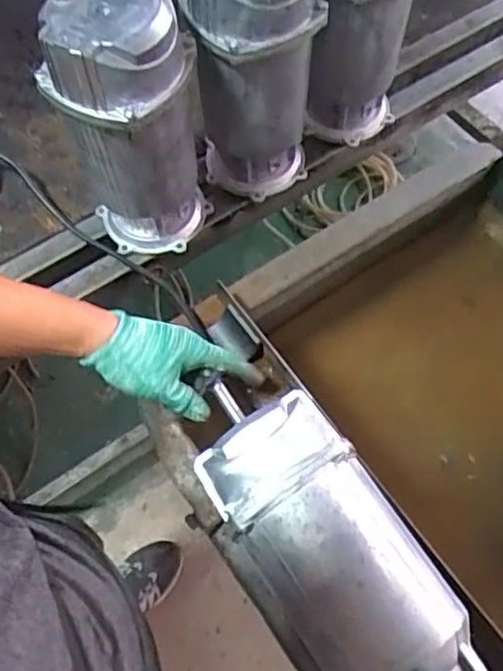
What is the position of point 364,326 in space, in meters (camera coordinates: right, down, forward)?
(0.162, -0.013, 0.920)

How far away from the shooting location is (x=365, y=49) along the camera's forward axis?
73.8 centimetres

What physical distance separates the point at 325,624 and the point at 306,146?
0.60 m

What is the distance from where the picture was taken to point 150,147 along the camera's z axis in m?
0.60

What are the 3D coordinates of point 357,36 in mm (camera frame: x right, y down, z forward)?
(122, -345, 726)

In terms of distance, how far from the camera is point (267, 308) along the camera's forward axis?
0.76 m

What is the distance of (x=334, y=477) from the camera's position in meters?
0.53

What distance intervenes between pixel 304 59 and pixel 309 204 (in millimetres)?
1080

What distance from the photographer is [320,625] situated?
501 mm

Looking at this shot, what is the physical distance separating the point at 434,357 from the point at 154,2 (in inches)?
23.83

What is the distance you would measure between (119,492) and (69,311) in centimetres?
100.8

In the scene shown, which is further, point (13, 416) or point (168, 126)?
point (13, 416)

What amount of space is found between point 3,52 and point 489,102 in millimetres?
1564

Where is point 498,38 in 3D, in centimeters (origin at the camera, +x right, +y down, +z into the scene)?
(37.0, -44.5, 94.4)

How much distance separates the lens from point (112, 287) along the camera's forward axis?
779 mm

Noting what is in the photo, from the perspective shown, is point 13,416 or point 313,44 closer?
point 313,44

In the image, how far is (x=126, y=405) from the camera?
155.0cm

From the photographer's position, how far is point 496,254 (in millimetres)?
891

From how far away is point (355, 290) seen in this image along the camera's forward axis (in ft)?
2.97

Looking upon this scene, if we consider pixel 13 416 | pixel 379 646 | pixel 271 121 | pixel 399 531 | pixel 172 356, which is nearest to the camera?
pixel 379 646

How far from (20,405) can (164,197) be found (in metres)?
1.08

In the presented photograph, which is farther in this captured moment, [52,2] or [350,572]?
[52,2]

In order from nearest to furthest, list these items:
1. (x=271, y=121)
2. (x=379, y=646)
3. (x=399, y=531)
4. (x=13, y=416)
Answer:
1. (x=379, y=646)
2. (x=399, y=531)
3. (x=271, y=121)
4. (x=13, y=416)
